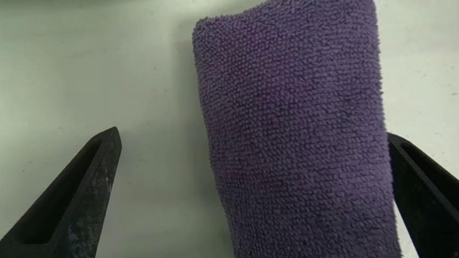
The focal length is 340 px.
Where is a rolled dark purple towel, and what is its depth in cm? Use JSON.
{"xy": [294, 158], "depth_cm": 9.1}
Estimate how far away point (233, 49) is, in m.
0.101
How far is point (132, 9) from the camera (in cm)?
13.5
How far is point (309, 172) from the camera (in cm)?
9.0
